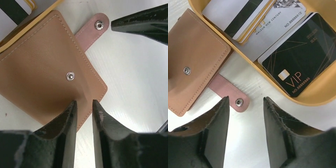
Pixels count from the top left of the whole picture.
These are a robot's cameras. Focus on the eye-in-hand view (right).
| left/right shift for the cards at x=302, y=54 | Right 64 millimeters. |
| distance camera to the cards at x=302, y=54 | 176 millimeters. |
